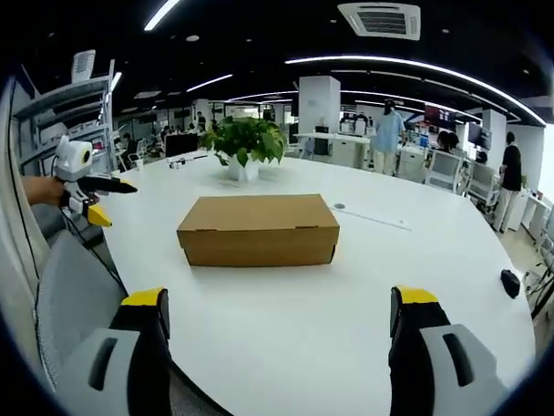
Q1. I need to know which is nearer the camera, pixel (284, 348) or pixel (355, 180).
A1. Pixel (284, 348) is closer.

Q2. Find the depth of pixel (188, 271). Use cm.
A2. 34.4 centimetres from the camera.

Q3. distance from camera to pixel (384, 125)? Use cm.
A3. Maybe 221.6 centimetres.

Q4. In this picture, how far from the camera is pixel (261, 157)? Use cm.
A4. The depth is 78.0 centimetres.

Q5. Pixel (117, 213) — depth? Use cm.
A5. That's 57.0 centimetres.

Q6. Estimate the real-world distance between pixel (284, 348) and pixel (136, 211). Use cm.
A6. Approximately 68.6 centimetres.

Q7. How far into the scene is pixel (136, 211), counting from the camera? Use cm.
A7. That's 58.7 centimetres.

